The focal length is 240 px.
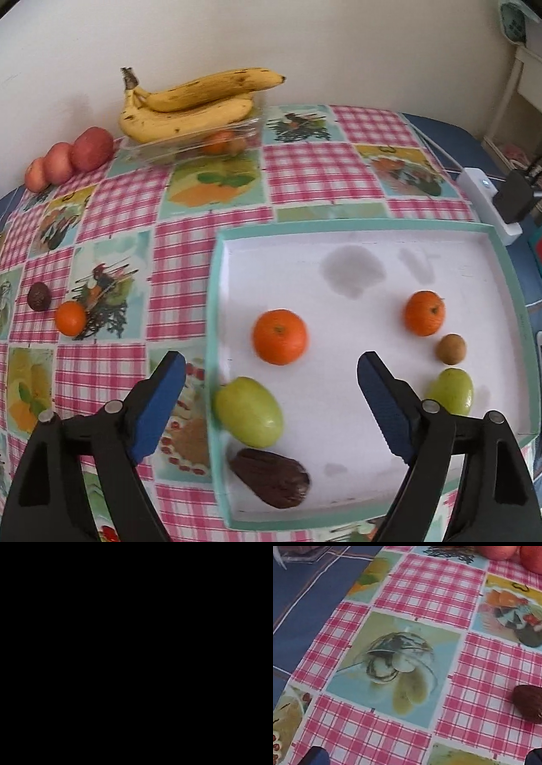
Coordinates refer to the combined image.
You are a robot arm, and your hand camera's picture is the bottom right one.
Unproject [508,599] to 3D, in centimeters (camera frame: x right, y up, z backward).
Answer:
(13.3, 7.7, -28.9)

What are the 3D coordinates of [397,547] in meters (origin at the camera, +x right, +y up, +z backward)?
(-0.019, 0.183, -0.368)

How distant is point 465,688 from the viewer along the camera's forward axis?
0.230m

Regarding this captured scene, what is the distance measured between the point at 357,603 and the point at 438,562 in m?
0.138

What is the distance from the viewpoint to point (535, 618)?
0.271 meters

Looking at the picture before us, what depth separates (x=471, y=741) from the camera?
20.0 cm

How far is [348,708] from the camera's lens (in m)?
0.227

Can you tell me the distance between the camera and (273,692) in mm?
243

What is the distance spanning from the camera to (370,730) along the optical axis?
0.213 meters

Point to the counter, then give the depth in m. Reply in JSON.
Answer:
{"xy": [405, 590], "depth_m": 0.308}

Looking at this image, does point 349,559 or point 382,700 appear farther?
point 349,559

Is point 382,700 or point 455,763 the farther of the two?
point 382,700

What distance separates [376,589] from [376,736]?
198mm

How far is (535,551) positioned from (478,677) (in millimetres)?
230

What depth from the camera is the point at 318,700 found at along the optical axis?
233 mm

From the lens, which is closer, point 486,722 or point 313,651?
point 486,722

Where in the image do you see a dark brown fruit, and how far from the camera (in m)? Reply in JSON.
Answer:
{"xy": [533, 704], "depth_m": 0.190}

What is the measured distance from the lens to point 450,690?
0.230 meters

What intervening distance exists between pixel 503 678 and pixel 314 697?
0.202 m
